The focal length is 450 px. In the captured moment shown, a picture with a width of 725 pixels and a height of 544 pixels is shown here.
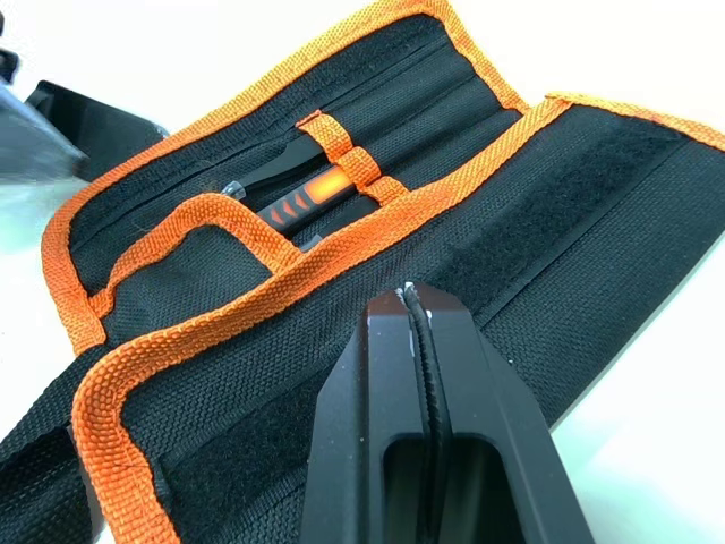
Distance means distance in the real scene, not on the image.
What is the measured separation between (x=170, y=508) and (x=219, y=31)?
20.0 cm

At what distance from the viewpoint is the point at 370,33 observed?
17.1cm

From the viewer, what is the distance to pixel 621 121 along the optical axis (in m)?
0.134

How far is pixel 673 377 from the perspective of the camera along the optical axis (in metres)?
0.107

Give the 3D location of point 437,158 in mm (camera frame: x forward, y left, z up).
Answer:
(146, -25, 37)

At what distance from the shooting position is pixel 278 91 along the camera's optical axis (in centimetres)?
16.1

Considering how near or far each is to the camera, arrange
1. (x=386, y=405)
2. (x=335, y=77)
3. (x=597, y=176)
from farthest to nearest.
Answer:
(x=335, y=77) → (x=597, y=176) → (x=386, y=405)

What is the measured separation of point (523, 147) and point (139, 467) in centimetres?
13.3

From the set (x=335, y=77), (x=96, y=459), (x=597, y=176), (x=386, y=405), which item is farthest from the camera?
(x=335, y=77)

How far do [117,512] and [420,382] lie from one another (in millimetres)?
69

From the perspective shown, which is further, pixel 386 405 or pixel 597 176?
pixel 597 176

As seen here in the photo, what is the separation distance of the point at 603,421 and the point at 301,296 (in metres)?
0.078

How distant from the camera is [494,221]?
4.75 inches

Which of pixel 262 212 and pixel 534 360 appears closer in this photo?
pixel 534 360

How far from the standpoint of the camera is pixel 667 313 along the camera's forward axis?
11.1 cm

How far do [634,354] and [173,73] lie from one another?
19.6 centimetres

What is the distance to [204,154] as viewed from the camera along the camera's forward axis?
0.503ft

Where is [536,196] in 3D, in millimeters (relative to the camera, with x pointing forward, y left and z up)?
(123, -48, 20)

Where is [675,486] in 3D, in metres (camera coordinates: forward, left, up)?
(0.095, -0.068, -0.047)

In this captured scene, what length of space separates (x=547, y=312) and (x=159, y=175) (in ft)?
0.422

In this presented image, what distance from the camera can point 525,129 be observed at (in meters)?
0.144

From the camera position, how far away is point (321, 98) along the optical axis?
0.162 m

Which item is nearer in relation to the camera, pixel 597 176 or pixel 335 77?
pixel 597 176
